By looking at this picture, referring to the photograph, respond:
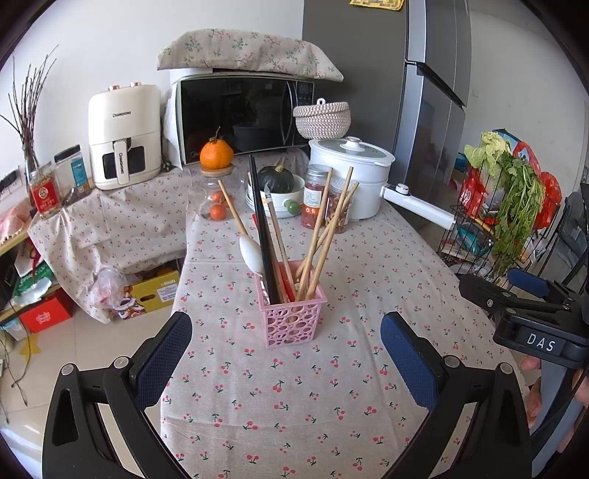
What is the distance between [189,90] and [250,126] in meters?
0.227

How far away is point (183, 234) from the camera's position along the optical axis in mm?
674

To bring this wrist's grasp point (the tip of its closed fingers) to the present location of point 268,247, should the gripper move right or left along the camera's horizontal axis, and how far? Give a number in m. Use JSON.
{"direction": "left", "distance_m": 0.023}

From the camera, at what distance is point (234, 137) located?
1.953 ft

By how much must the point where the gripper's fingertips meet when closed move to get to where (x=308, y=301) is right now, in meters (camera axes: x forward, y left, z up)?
(0.117, -0.024, -0.025)

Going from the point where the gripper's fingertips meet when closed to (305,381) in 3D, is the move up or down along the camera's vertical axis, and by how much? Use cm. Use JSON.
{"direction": "down", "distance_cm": 13.9}

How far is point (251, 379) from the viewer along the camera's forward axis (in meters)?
0.257

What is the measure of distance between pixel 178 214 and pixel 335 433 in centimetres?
67.4

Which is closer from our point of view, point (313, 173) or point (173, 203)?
point (313, 173)

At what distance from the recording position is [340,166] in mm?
488

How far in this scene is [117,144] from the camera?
0.390m

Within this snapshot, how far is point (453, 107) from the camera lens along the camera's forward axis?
73.4cm

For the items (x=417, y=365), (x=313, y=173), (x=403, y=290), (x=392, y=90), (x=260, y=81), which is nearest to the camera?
(x=417, y=365)

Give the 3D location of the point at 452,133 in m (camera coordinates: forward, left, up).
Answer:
(0.866, -0.897, 0.626)

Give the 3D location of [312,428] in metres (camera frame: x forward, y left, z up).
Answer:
(0.205, -0.029, -0.213)

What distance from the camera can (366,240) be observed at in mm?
523

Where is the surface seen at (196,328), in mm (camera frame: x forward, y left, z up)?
(311, 139, -122)

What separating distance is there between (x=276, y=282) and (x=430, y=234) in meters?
1.187

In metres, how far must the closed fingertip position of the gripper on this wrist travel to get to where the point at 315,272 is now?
0.143

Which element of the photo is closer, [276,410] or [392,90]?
[276,410]

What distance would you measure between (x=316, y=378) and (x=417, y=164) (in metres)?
0.808

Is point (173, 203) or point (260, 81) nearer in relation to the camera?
point (260, 81)

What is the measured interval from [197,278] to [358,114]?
79.4cm

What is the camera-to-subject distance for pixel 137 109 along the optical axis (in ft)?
1.355

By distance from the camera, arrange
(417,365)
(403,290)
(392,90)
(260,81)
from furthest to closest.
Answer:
1. (392,90)
2. (260,81)
3. (403,290)
4. (417,365)

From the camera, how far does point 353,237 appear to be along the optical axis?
52.8 centimetres

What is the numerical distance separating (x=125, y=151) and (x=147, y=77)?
304 mm
